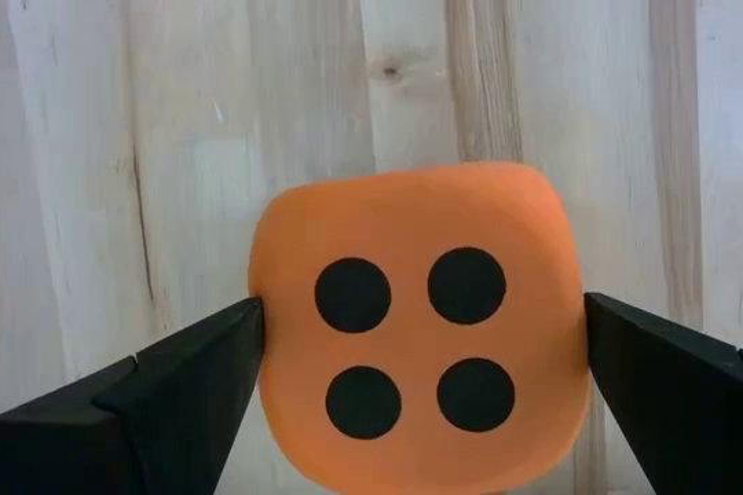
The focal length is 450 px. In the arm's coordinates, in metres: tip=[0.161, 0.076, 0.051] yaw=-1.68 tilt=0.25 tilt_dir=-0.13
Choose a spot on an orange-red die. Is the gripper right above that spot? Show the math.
Orange-red die: at (420, 365)
Spot straight below the gripper: (433, 321)
Gap right in the picture ~ -0.004 m
Gap up in the picture ~ -0.006 m
Picture right, in the arm's axes = (cos(yaw), sin(yaw)) = (cos(-1.68), sin(-1.68)) = (-0.109, -0.994)
Picture up, in the arm's axes = (-sin(yaw), cos(yaw)) = (0.994, -0.109)
Move = gap right * picture right + gap up * picture up = -0.004 * (-0.109, -0.994) + (-0.006) * (0.994, -0.109) = (-0.006, 0.005) m
Goal = tip + move = (0.161, 0.076) + (-0.006, 0.005) = (0.155, 0.081) m
Length of the move = sqrt((-0.006)**2 + 0.005**2) = 0.008 m
Lined up (within 0.02 m)? 0.008 < 0.02, so yes
